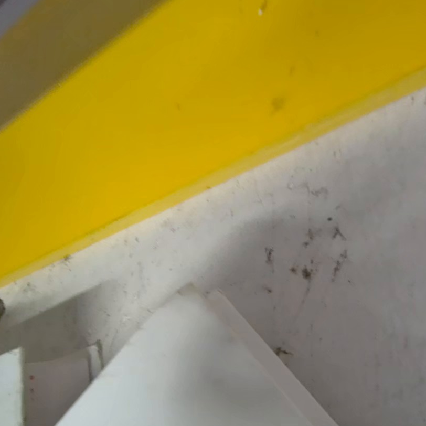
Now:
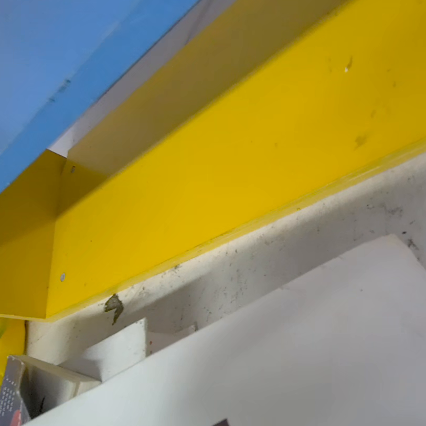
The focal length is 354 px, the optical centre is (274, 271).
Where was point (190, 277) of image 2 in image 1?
[83, 271]
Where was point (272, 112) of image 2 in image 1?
[173, 64]
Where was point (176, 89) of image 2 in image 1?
[57, 31]
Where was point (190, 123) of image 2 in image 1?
[76, 75]
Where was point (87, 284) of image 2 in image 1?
out of view
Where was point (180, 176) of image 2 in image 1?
[65, 144]
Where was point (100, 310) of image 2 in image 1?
out of view
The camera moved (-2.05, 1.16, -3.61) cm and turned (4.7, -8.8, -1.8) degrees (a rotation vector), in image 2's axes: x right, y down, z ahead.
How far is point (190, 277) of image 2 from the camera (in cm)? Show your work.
In image 1: (83, 271)
Lens distortion: small
Corrected for the turn = (83, 271) rotated by (-4.7, 8.8, 1.8) degrees = (148, 294)
Shift in x = 148 − 190 = -42 px
Pixels from centre = 148 − 274 = -126 px
Depth = (focal length × move right − pixels from centre × move ahead) ÷ shift = (354 × (-2.05) − (-126) × (-3.61)) ÷ (-42) = (-725.7 − 454.86) ÷ (-42) = -1180.56 ÷ (-42) = 28.1 cm
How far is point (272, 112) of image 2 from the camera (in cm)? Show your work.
In image 1: (173, 64)
Lens distortion: small, but non-square pixels can throw off triangulation
Estimated depth ≈ 25.3 cm
